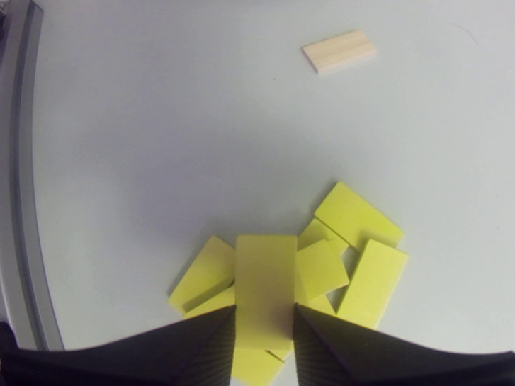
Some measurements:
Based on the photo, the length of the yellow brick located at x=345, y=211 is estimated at 0.036 meters.
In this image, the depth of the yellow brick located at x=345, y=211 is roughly 0.151 meters.
